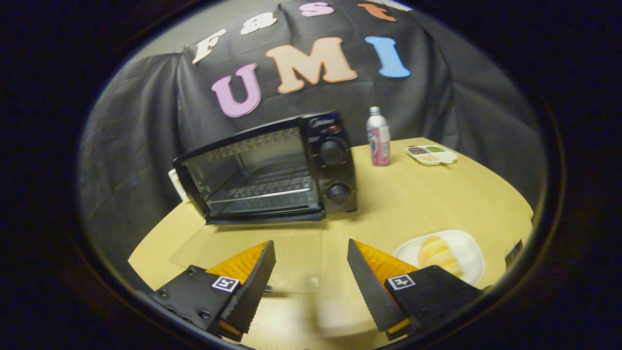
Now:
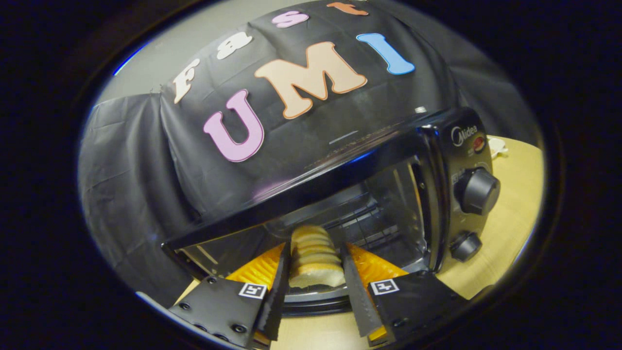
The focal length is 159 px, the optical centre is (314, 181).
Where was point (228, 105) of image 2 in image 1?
[237, 72]
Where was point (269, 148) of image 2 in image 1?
[260, 111]
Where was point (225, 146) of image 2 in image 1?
[226, 103]
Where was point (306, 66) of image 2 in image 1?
[309, 55]
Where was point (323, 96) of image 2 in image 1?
[314, 81]
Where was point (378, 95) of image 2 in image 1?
[363, 89]
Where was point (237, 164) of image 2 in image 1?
[232, 119]
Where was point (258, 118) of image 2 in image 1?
[258, 87]
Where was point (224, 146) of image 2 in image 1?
[225, 103]
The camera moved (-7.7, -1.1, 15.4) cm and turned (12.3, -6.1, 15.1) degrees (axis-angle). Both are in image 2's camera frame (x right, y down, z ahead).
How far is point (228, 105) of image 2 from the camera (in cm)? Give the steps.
Same point in image 1: (237, 72)
Lens distortion: too large to triangulate
Depth ≈ 50.5 cm
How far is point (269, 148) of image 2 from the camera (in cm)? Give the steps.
Same point in image 1: (260, 111)
Lens distortion: too large to triangulate
Depth ≈ 55.2 cm
